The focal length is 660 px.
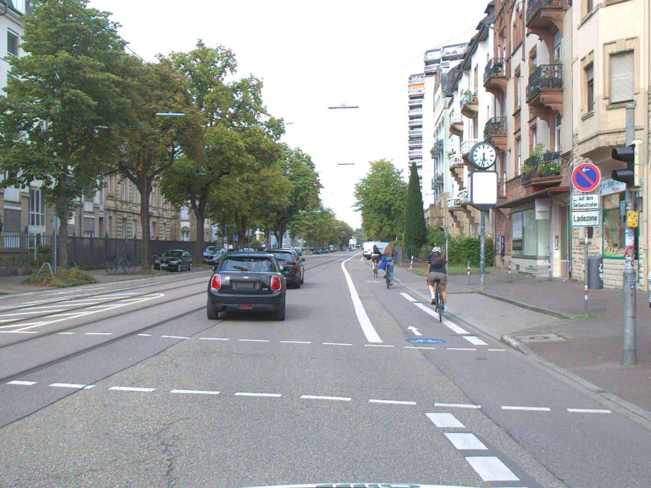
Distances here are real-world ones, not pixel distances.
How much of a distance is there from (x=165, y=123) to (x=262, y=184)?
29.5 meters

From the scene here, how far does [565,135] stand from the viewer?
28.6 m

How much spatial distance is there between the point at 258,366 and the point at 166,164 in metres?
39.5

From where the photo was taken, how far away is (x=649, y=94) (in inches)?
767

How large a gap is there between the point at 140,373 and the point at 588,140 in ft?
59.7

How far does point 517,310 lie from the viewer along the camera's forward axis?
16560 mm

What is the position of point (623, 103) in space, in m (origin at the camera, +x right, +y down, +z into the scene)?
(9.15, -4.11, 20.05)

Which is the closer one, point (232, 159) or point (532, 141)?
point (532, 141)

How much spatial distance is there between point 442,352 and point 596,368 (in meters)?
2.33

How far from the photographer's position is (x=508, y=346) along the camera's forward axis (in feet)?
36.1

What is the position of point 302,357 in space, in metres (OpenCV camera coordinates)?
(-0.33, 1.57, 9.60)

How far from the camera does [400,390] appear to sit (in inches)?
292

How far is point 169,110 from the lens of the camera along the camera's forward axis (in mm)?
38861

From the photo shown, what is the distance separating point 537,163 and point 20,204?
3376 cm

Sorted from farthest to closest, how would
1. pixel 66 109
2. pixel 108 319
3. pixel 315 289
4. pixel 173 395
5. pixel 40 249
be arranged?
1. pixel 40 249
2. pixel 66 109
3. pixel 315 289
4. pixel 108 319
5. pixel 173 395

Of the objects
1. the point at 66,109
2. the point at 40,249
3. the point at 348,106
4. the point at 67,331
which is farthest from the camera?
the point at 40,249

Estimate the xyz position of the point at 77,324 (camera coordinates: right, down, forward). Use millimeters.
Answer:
(-4876, 1513, 12967)

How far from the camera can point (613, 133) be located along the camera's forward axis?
20320mm

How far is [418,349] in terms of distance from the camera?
10658 millimetres

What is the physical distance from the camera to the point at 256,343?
1077 cm

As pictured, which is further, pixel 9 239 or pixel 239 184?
pixel 239 184

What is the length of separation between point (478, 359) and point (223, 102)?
42.1m

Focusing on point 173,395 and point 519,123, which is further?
point 519,123
